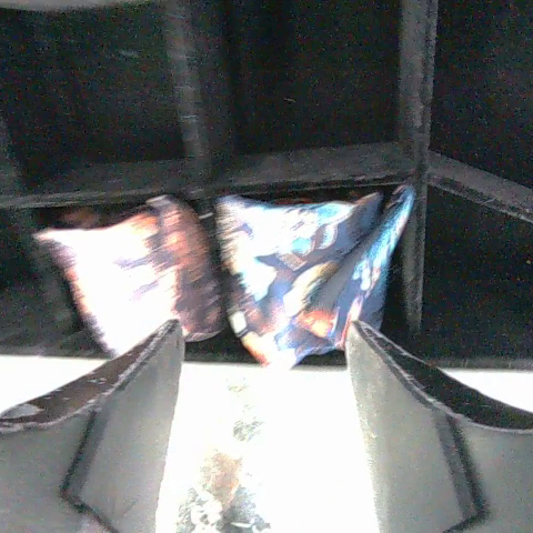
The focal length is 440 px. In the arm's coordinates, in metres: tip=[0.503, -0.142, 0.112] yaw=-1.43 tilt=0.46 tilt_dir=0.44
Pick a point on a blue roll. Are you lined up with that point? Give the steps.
Blue roll: at (299, 272)
Spot straight below the gripper: (275, 292)
Gap right in the image ≈ 0.009 m
Gap up in the image ≈ 0.009 m
Image right, in the arm's axes = (cos(yaw), sin(yaw)) = (cos(-1.43), sin(-1.43)) = (0.140, -0.990)
Image up, in the arm's axes = (-sin(yaw), cos(yaw)) = (0.990, 0.140)
Move = gap right × image right + gap up × image up = 0.009 × (0.140, -0.990) + 0.009 × (0.990, 0.140) = (0.010, -0.008) m
New position = tip + move = (0.503, -0.142) + (0.010, -0.008) = (0.513, -0.150) m
Length of the move = √(0.010² + (-0.008)²) = 0.013 m
Lined up (within 0.02 m)? 0.013 < 0.02, so yes
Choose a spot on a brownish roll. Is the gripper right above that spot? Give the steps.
Brownish roll: at (138, 279)
Spot straight below the gripper: (275, 292)
Gap right in the image ≈ -0.056 m
Gap up in the image ≈ 0.004 m
Image right, in the arm's axes = (cos(yaw), sin(yaw)) = (cos(-1.43), sin(-1.43)) = (0.140, -0.990)
Image up, in the arm's axes = (-sin(yaw), cos(yaw)) = (0.990, 0.140)
Move = gap right × image right + gap up × image up = -0.056 × (0.140, -0.990) + 0.004 × (0.990, 0.140) = (-0.004, 0.056) m
New position = tip + move = (0.503, -0.142) + (-0.004, 0.056) = (0.499, -0.086) m
Length of the move = √((-0.004)² + 0.056²) = 0.056 m
Lined up (within 0.02 m)? 0.056 ≥ 0.02, so no
